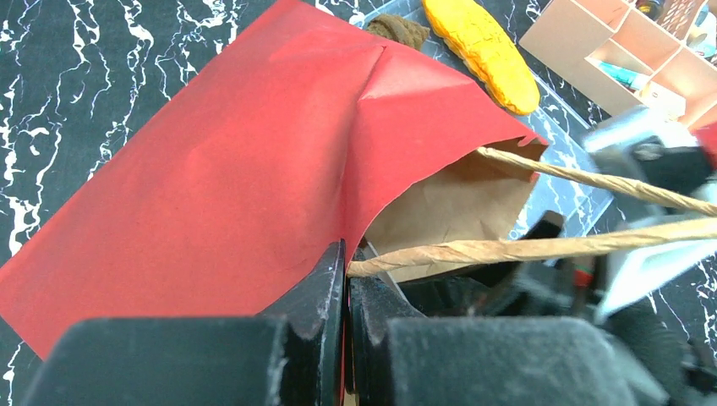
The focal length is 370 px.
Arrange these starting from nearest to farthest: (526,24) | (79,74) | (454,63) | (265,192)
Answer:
(265,192) → (79,74) → (454,63) → (526,24)

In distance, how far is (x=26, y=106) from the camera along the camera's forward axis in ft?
1.170

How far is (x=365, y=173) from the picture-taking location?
0.129 metres

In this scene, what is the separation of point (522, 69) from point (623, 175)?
0.383 meters

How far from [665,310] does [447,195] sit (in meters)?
0.421

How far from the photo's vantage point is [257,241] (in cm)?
15.8

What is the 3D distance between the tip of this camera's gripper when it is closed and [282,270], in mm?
29

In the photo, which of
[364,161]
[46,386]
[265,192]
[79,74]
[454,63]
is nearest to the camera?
[46,386]

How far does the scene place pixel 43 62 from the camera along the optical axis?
0.374 meters

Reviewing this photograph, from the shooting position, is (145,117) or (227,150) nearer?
(227,150)

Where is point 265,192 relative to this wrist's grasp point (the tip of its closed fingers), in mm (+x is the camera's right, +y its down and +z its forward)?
(-36, -25, 11)

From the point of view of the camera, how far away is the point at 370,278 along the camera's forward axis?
104mm

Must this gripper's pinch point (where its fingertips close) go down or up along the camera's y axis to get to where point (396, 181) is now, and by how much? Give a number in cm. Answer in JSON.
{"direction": "up", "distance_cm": 2.7}

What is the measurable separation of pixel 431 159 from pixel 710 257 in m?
0.571

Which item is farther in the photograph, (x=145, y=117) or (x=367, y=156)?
(x=145, y=117)

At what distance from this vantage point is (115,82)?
1.257 feet

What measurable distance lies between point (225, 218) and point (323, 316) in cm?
10.1

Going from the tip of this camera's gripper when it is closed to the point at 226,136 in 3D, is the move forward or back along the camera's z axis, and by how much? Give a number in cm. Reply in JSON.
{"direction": "forward", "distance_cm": 1.9}

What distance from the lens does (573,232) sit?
0.440 metres

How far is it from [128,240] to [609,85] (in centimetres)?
58.3

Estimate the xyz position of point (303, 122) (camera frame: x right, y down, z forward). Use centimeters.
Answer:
(-2.1, -3.8, 16.4)

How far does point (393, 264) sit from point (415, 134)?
5.1cm

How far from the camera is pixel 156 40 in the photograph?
1.340 feet

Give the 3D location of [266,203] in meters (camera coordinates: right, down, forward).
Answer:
(-0.037, -0.001, 0.160)

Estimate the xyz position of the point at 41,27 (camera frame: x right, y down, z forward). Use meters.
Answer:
(-0.331, -0.191, 0.385)

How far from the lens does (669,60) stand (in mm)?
462
